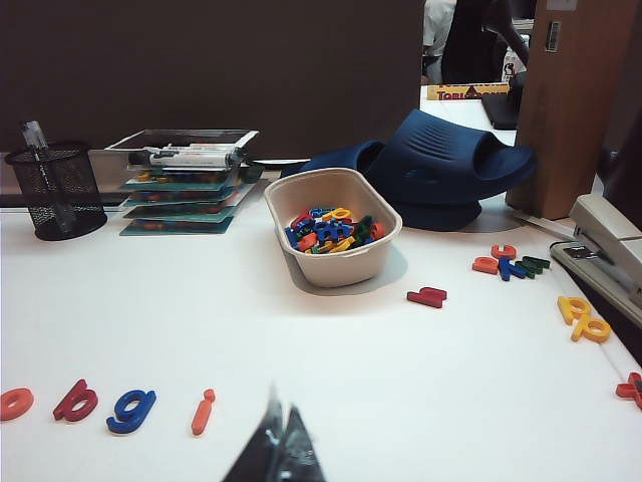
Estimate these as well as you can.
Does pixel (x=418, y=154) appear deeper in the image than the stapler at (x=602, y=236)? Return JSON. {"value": true}
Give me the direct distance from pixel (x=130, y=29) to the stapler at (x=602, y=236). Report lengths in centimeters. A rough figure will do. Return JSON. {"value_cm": 64}
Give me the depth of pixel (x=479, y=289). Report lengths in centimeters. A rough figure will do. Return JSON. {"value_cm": 41}
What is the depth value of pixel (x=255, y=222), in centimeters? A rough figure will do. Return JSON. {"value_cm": 57}
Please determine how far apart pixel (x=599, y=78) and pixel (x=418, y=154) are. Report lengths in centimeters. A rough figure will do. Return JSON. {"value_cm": 19}
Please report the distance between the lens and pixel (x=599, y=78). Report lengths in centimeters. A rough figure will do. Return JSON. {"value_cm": 46}
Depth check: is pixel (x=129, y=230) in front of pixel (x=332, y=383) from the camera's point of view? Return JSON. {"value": false}
